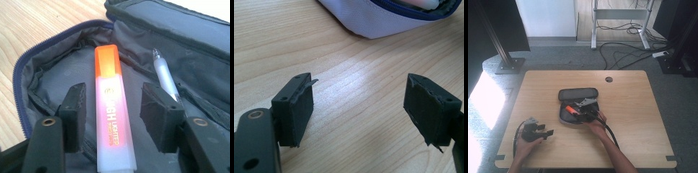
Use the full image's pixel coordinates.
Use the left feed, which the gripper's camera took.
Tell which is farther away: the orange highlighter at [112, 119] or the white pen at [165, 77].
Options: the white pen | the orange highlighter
the white pen
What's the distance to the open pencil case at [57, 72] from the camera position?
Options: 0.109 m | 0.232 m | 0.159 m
0.159 m
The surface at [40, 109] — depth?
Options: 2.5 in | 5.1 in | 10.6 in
5.1 in
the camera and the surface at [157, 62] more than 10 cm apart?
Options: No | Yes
Yes
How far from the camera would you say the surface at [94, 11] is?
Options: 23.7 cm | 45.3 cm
23.7 cm
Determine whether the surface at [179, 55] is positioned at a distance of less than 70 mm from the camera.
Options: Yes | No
No
